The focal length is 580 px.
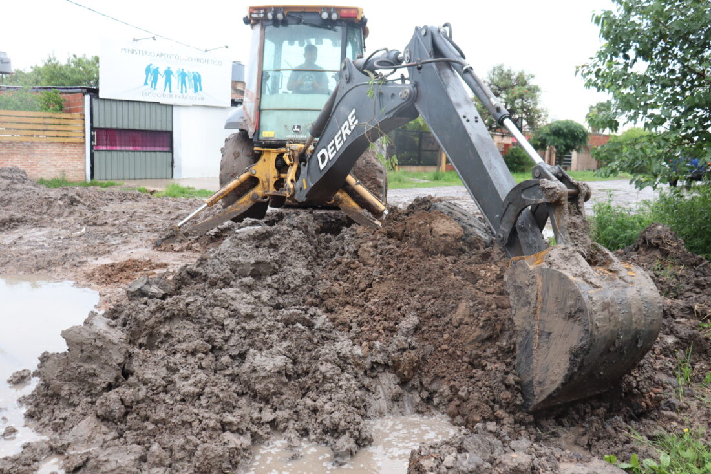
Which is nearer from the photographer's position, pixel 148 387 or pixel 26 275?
pixel 148 387

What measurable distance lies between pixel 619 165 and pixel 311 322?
146 inches

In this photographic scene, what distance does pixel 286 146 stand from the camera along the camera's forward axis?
21.8ft

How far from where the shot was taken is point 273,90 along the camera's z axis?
22.8 feet

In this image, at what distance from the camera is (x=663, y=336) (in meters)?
3.92

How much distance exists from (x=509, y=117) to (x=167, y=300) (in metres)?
2.55

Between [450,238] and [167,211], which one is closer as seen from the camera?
[450,238]

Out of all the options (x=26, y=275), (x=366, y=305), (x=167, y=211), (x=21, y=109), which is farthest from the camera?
(x=21, y=109)

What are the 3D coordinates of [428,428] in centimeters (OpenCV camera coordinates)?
(40, 103, 315)

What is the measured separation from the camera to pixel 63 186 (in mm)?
14008

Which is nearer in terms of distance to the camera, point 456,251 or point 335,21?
point 456,251

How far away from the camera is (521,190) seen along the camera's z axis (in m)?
3.14

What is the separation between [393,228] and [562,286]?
221 centimetres

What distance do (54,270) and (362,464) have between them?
485 centimetres

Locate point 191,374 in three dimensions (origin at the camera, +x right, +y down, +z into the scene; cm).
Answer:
(-94, 79, 334)

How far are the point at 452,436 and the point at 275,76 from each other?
5178 millimetres

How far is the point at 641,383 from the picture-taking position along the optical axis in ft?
10.4

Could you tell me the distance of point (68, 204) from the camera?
9969mm

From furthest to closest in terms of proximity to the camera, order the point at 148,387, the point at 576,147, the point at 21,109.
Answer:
the point at 576,147
the point at 21,109
the point at 148,387

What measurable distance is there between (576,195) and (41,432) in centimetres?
305

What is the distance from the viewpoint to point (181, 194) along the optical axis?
13688 mm

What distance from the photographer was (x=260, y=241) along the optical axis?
17.0 feet

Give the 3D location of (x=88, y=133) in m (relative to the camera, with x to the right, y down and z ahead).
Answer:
(-7.65, -2.97, 16.72)
